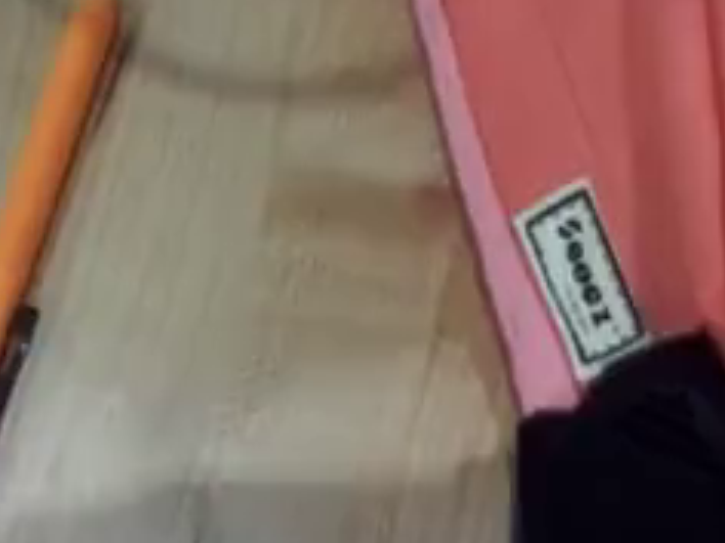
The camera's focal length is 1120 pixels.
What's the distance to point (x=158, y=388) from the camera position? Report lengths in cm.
26.0
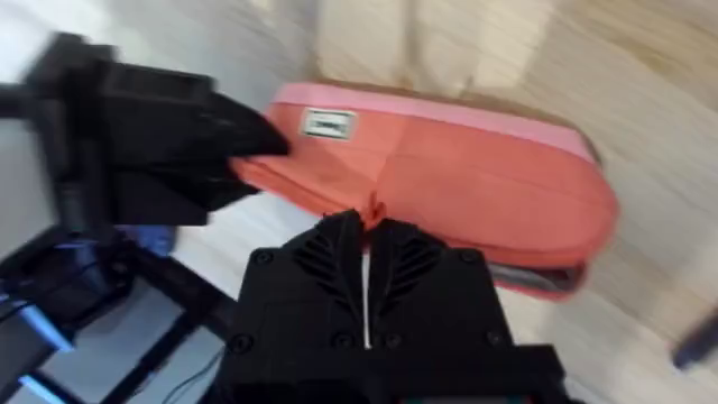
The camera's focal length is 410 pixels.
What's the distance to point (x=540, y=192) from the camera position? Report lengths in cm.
21.8
